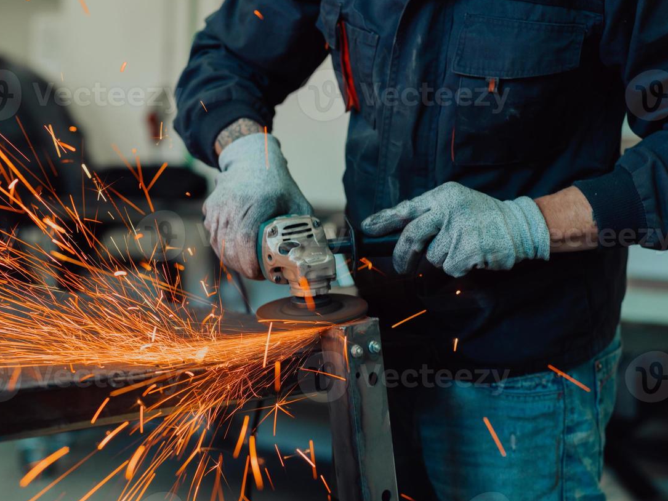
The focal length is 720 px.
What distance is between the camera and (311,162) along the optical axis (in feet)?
12.9

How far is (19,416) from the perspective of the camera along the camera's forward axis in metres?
0.89

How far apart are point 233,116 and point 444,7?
0.47 meters

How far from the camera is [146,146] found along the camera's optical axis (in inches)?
191

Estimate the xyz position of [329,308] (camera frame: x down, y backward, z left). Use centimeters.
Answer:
(9, -110, 1)

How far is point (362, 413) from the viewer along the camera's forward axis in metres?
0.97

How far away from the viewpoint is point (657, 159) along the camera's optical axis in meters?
1.12

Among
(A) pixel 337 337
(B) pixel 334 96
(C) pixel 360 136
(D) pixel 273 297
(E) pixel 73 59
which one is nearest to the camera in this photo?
(A) pixel 337 337

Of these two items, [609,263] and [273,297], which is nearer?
[609,263]

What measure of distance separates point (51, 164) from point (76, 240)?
18.4 inches

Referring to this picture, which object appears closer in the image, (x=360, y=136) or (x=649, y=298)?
(x=360, y=136)

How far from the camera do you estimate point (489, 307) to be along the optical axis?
126 cm

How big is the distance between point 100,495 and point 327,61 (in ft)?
7.78

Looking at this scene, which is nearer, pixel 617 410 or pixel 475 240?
pixel 475 240

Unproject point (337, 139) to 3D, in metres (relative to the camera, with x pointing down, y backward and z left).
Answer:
(-0.60, -3.87, -0.02)

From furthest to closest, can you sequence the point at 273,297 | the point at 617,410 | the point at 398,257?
the point at 273,297 > the point at 617,410 > the point at 398,257

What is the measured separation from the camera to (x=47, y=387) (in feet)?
2.95

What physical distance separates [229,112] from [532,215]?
645 millimetres

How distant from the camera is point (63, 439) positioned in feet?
11.0

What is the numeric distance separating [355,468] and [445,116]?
61 centimetres

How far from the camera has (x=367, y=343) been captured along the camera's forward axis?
38.9 inches

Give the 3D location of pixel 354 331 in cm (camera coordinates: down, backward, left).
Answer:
(11, -97, -3)

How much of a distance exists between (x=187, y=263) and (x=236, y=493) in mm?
1618
